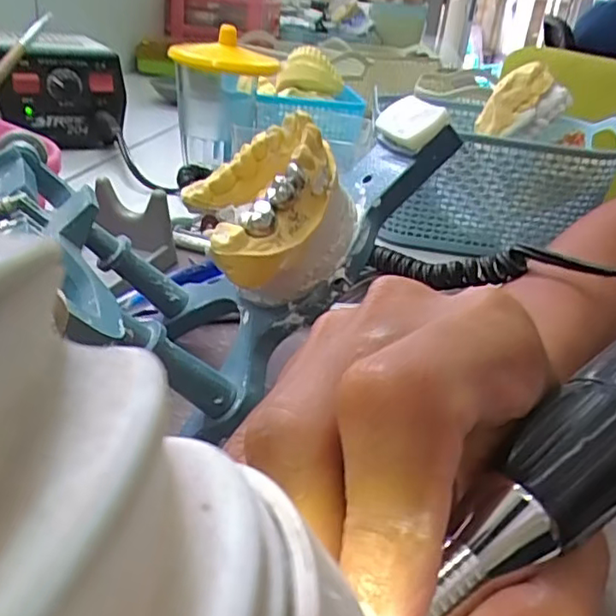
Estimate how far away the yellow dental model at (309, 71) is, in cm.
56.5
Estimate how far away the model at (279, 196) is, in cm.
22.2
